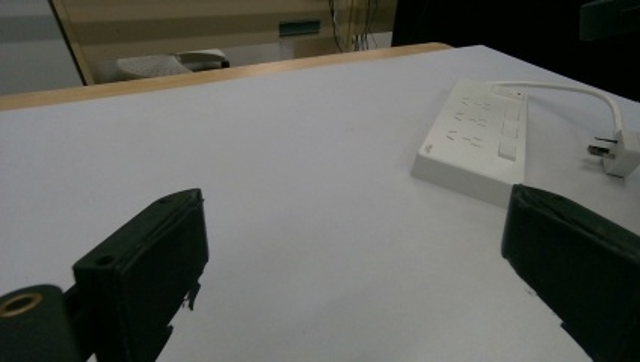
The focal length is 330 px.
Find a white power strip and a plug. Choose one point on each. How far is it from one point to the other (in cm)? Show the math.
White power strip: pixel (470, 157), depth: about 27.8 cm
Plug: pixel (621, 156), depth: about 29.6 cm
Difference across the image: about 14.6 cm
Depth difference = 29.6 - 27.8 = 1.8 cm
Distance = sqrt(difference across the image^2 + depth difference^2) = sqrt(14.6^2 + 1.8^2) = 14.7 cm
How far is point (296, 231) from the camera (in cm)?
23.4
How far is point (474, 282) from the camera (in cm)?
20.9
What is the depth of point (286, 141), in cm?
32.6
